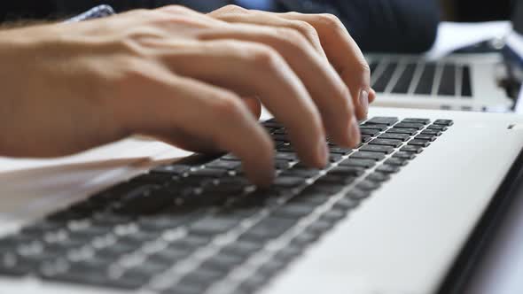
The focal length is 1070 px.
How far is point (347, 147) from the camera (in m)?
0.61
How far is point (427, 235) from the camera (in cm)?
47.5
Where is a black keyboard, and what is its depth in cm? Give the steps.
Pixel: (422, 78)
Opposite edges: (372, 73), (471, 81)
Size in pixels = sqrt((471 - 372)^2 + (81 - 73)^2) = 99 px
True size: about 10.1 cm
Depth = focal length * true size / size in pixels = 1070 * 10.1 / 99 = 109.2 cm
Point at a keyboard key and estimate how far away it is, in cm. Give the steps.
Pixel: (269, 228)
Opposite edges: (240, 237), (296, 220)
Size in pixels = sqrt((296 - 240)^2 + (237 - 220)^2) = 59 px
True size: about 2.6 cm
Depth = focal length * true size / size in pixels = 1070 * 2.6 / 59 = 47.2 cm
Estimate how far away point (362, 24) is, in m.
1.46
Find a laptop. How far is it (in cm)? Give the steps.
Pixel: (441, 81)
Opposite edges: (373, 77), (504, 89)
Size in pixels = sqrt((504 - 373)^2 + (89 - 77)^2) = 132 px
True size: about 13.2 cm
Depth = focal length * true size / size in pixels = 1070 * 13.2 / 132 = 107.0 cm
